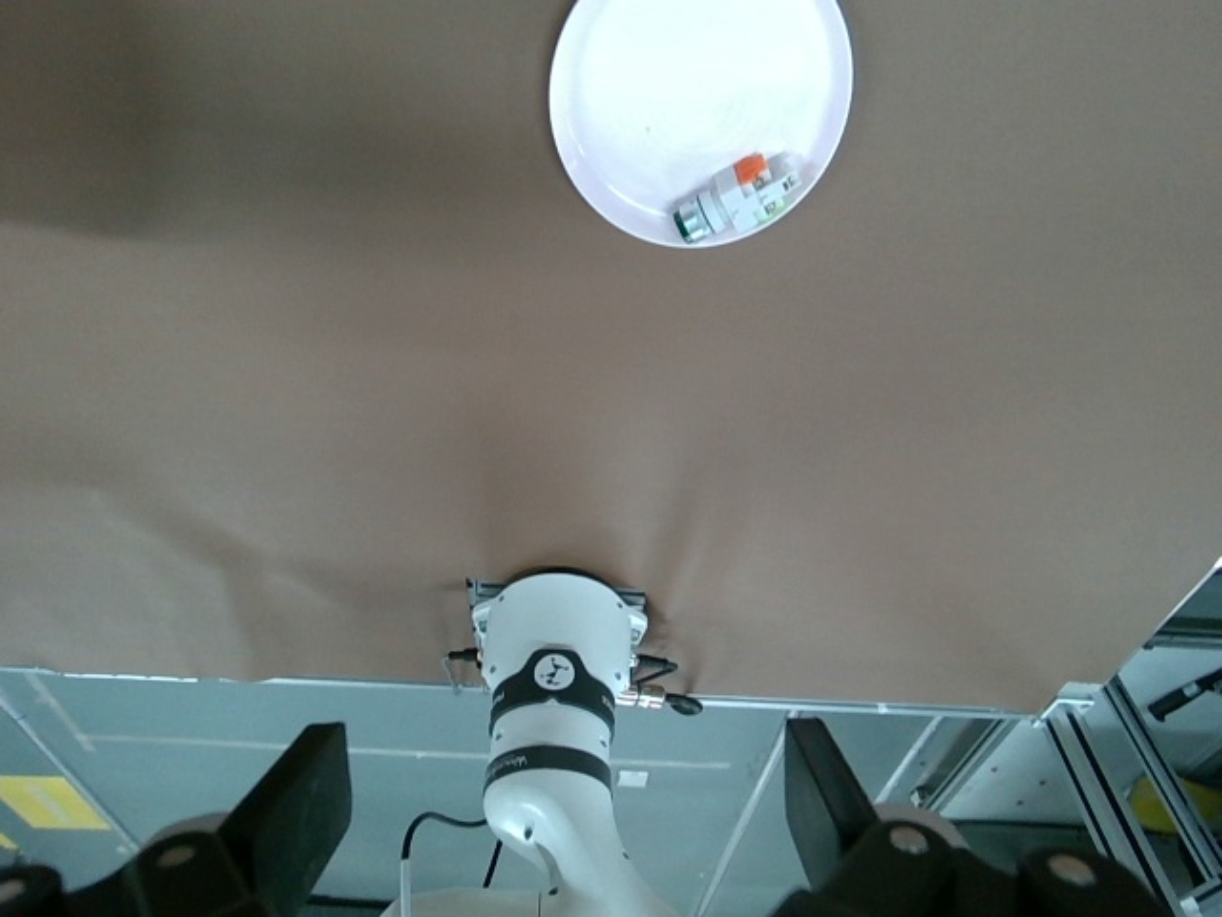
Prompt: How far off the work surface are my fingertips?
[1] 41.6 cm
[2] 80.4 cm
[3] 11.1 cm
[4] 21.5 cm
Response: 1

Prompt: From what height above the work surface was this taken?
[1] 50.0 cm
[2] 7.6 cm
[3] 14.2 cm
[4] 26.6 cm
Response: 1

